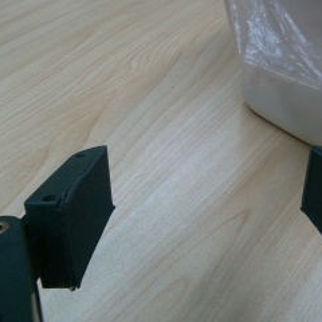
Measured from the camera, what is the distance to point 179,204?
0.166m

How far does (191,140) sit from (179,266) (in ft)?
0.272

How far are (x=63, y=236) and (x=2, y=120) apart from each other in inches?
7.46

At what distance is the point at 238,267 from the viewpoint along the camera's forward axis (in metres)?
0.141

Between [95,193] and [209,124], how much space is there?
0.409 ft

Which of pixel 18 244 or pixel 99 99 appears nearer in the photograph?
pixel 18 244

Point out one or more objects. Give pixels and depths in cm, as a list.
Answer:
- small white plastic bin (305,121): 16.8 cm

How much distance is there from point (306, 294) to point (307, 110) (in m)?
0.098

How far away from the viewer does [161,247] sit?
0.501 ft

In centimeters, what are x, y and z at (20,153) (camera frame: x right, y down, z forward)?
(-9.5, -0.5, 20.6)

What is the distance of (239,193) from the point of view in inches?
6.49

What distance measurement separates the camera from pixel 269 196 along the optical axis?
0.161 m

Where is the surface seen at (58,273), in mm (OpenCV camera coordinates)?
(-26, 29, 77)

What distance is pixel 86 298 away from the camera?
0.143 metres

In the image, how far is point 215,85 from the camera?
0.224m

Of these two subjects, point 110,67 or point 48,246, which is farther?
point 110,67

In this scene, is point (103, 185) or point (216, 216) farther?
point (216, 216)

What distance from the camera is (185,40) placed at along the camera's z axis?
0.875 ft
